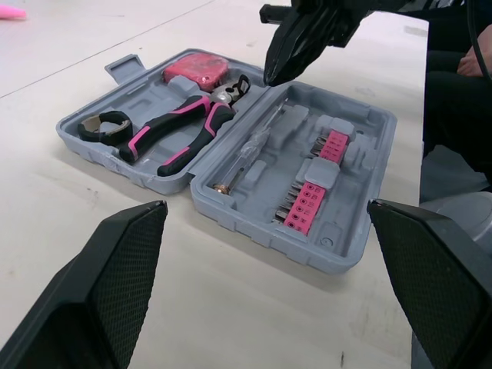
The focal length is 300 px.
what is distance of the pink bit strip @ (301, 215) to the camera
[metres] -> It's roughly 0.197 m from the lens.
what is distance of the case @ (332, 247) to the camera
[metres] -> It's roughly 0.191 m from the lens.
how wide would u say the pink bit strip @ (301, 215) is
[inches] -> 0.6 in or so.
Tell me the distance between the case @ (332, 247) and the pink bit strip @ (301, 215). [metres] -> ~0.028 m
